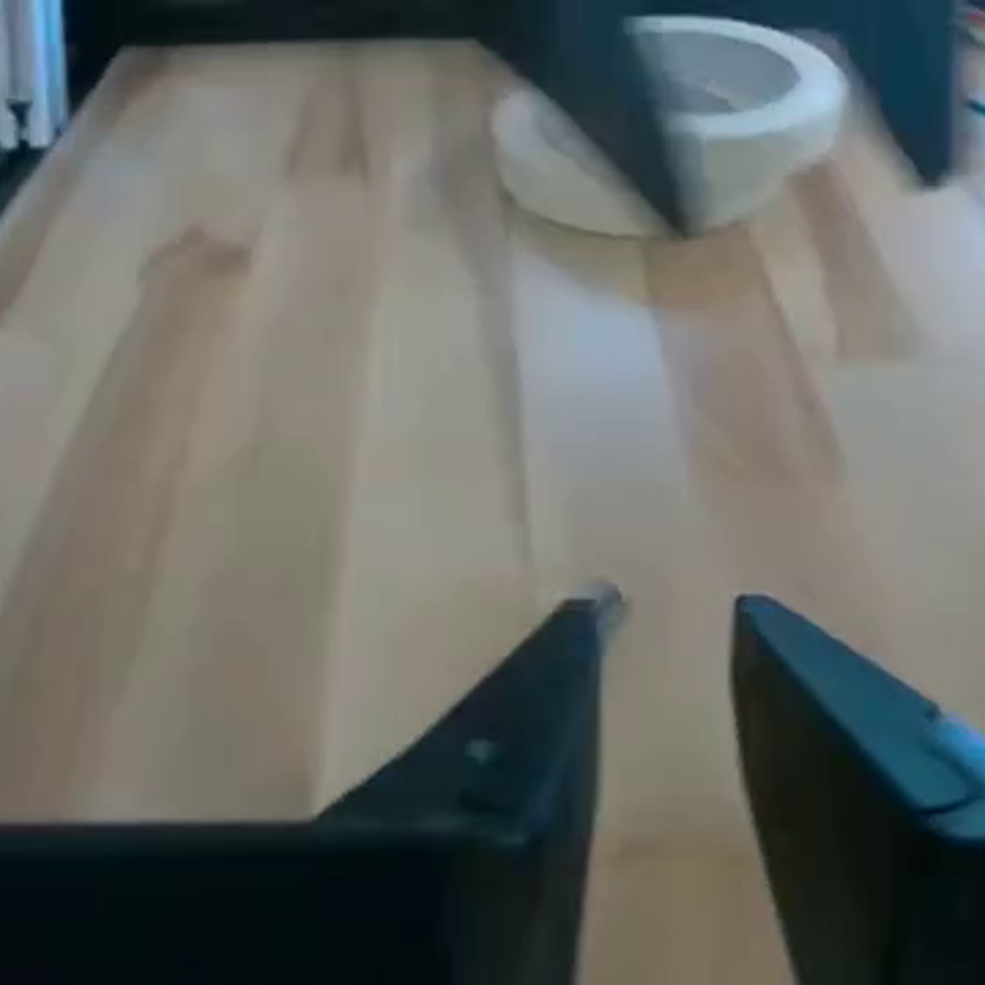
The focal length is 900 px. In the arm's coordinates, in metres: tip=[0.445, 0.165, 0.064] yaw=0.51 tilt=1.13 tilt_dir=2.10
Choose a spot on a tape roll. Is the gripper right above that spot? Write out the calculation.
Tape roll: pixel (756, 91)
Spot straight below the gripper: (679, 882)
Gap right in the image: about 0.043 m
Gap up in the image: about 0.296 m
Image right, in the arm's axes = (cos(yaw), sin(yaw)) = (cos(0.51), sin(0.51)) = (0.873, 0.488)
Image up, in the arm's axes = (-sin(yaw), cos(yaw)) = (-0.488, 0.873)
Move = gap right * image right + gap up * image up = 0.043 * (0.873, 0.488) + 0.296 * (-0.488, 0.873) = (-0.107, 0.279) m
New position = tip + move = (0.445, 0.165) + (-0.107, 0.279) = (0.338, 0.444) m
Distance to move = sqrt((-0.107)^2 + 0.279^2) = 0.299 m
Lined up (within 0.02 m)? 0.299 >= 0.02, so no
